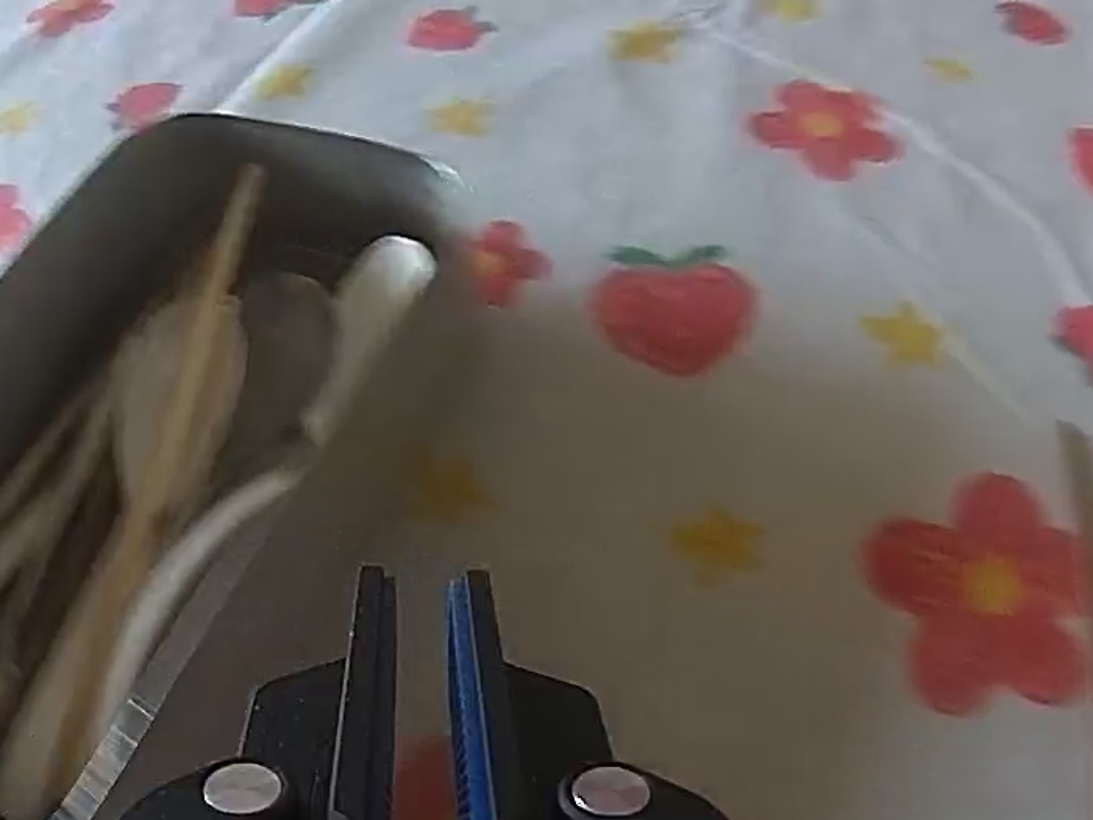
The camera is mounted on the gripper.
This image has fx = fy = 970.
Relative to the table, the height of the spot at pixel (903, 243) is 0.0 centimeters.
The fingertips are 10.1 centimeters off the table.
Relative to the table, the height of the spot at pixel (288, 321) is 2.2 centimeters.
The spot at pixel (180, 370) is 2.5 centimeters above the table.
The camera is 22.3 centimeters above the table.
